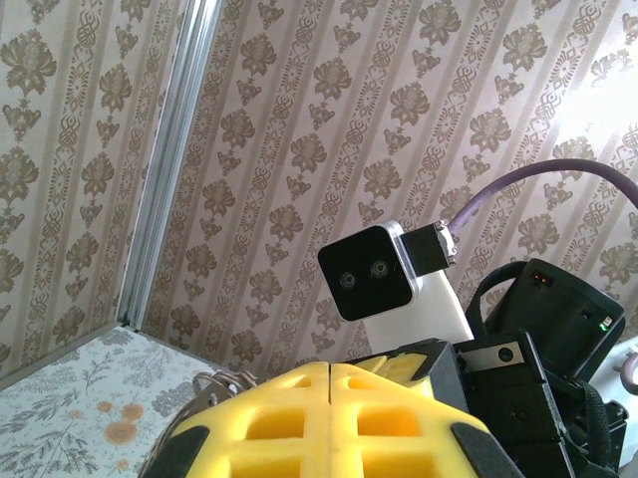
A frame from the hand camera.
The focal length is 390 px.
What's the camera depth reading for the metal corner post at pixel 164,189?
=> 0.748 m
Is the spot at 318,344 at a shallower depth than the spot at 525,224? (yes/no)
=> No
Looking from the camera, how much further away is the spot at 414,152 than the spot at 74,113?
=> 0.149 m
